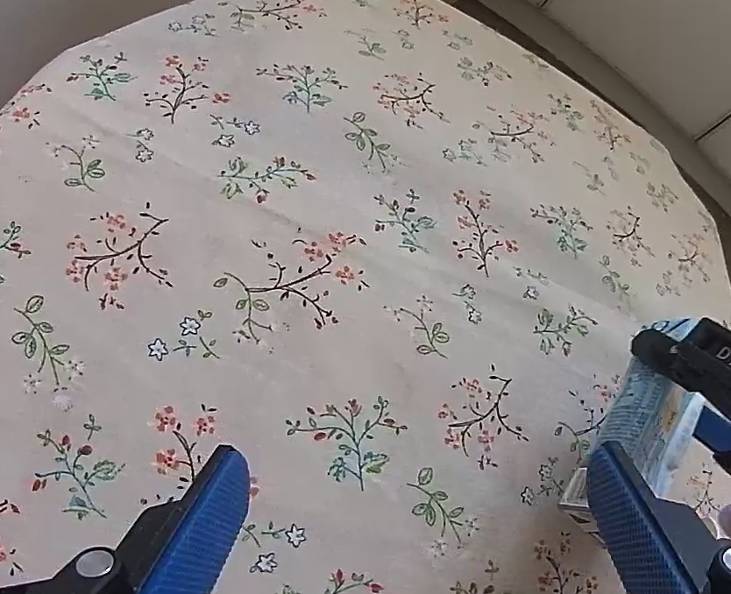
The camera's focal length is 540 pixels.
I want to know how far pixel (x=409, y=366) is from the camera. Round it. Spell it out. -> twenty-eight centimetres
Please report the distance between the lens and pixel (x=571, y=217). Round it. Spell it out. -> thirty-seven centimetres
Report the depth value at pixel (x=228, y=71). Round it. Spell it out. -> thirty-one centimetres
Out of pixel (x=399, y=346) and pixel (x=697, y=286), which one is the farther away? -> pixel (x=697, y=286)
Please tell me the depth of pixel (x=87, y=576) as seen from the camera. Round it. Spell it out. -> seven centimetres
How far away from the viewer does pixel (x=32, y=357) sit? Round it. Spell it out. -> twenty-one centimetres
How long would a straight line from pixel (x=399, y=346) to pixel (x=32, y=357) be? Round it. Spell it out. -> eighteen centimetres
